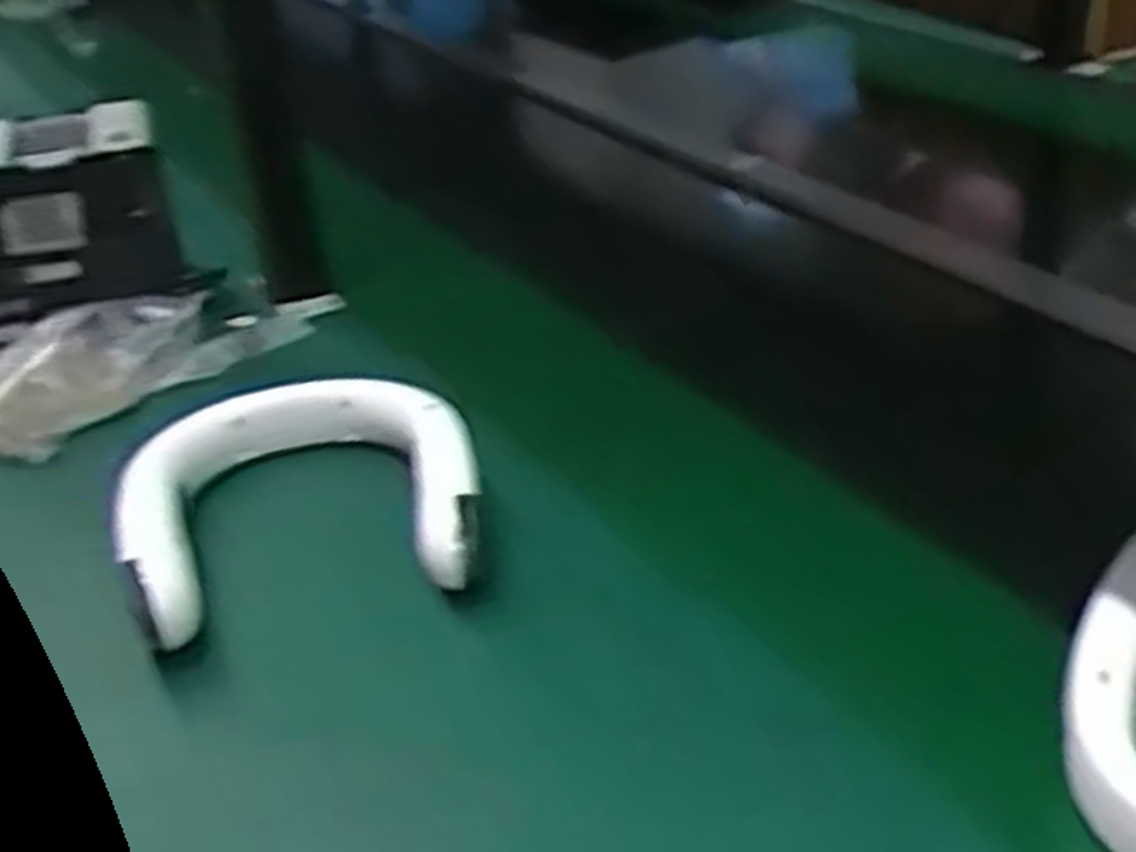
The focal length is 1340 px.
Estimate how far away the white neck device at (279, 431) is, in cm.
74.8
